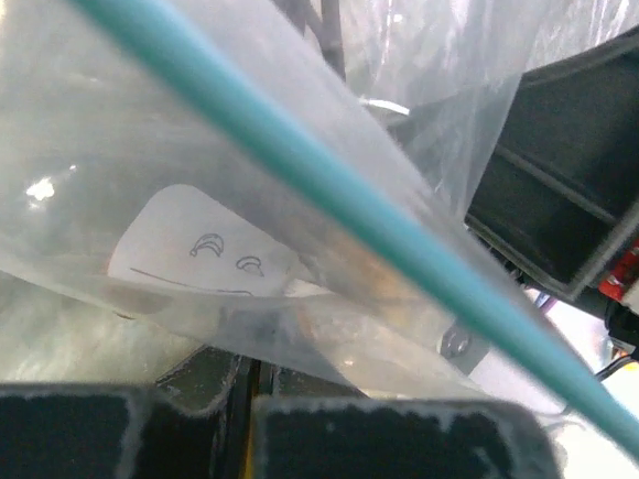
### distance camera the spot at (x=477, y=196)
14.9 cm.

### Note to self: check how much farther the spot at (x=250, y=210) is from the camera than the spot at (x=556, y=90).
2.5 cm.

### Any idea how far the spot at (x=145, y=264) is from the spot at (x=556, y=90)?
12.4 cm.

